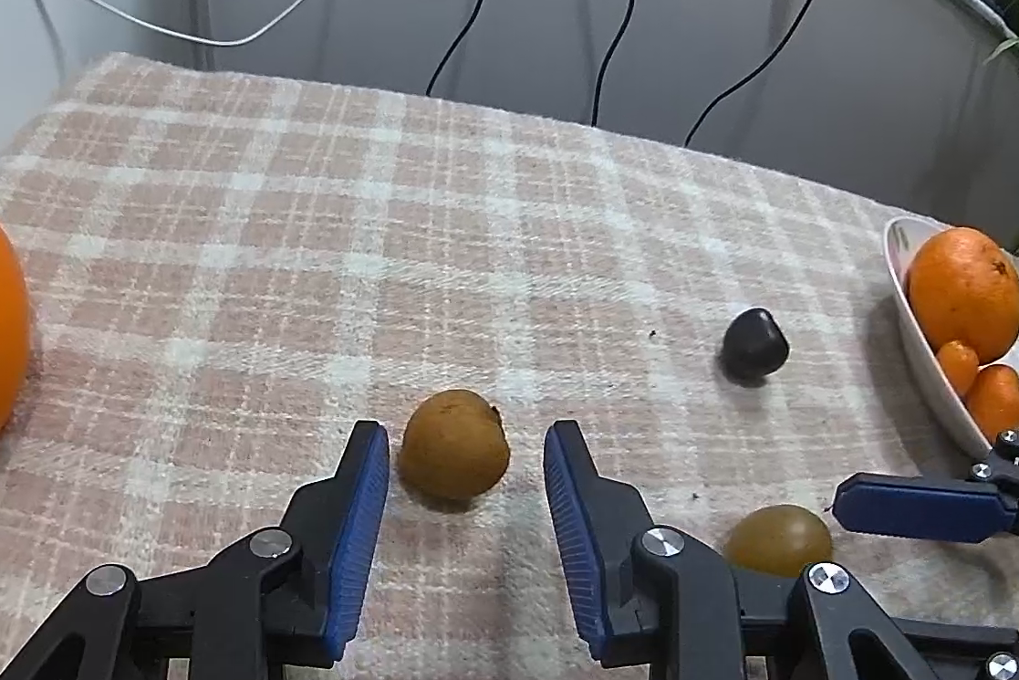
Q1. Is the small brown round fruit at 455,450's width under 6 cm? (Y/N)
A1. Y

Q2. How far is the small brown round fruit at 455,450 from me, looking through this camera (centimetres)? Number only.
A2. 12.1

